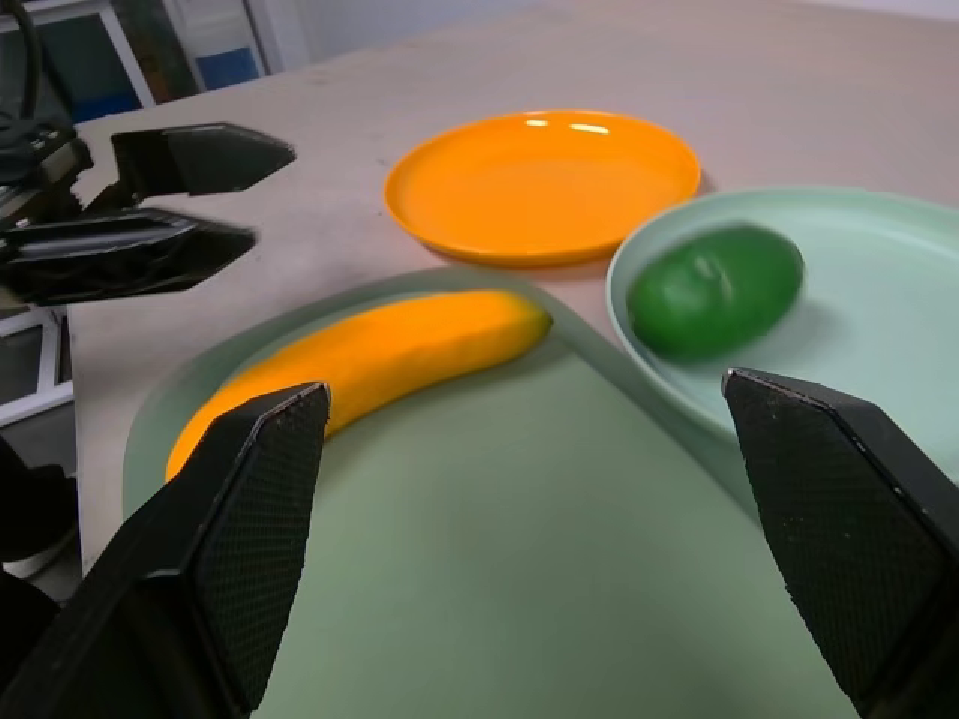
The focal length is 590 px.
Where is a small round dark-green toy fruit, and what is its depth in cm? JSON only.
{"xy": [715, 289], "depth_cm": 23.5}
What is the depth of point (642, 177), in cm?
37.7
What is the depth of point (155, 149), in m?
0.26
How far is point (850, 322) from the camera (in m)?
0.25
